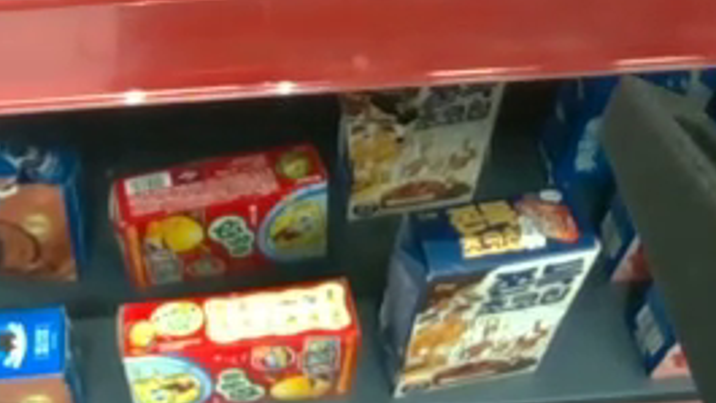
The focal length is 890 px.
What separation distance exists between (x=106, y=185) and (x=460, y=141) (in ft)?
0.84

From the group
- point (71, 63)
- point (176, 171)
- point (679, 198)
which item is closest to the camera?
point (679, 198)

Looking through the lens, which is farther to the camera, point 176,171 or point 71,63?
point 176,171

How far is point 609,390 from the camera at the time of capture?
0.64m

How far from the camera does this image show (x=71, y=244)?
0.59m

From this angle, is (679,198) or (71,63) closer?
(679,198)

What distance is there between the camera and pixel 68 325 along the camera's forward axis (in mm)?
556

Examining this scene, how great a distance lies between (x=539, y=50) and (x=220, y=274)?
384 millimetres

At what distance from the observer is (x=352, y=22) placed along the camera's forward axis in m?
0.29

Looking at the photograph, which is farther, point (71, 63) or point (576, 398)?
point (576, 398)

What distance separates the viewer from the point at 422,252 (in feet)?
1.72

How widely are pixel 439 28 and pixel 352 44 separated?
1.11 inches

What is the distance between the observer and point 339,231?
2.234ft

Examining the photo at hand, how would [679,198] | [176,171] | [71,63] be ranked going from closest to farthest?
[679,198] → [71,63] → [176,171]

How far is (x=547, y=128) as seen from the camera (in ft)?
2.37

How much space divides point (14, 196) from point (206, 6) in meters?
0.32

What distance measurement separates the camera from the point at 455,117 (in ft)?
2.09

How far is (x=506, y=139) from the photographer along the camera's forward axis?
2.417 feet

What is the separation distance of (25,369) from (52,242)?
0.09m

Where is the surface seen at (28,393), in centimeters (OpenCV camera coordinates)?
(-20.3, 12.0, 53.4)

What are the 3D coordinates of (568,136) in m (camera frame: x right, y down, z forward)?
(0.150, -0.049, 0.690)

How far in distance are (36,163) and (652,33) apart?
37.4cm

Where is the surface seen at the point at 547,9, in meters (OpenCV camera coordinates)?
(0.060, -0.062, 0.301)
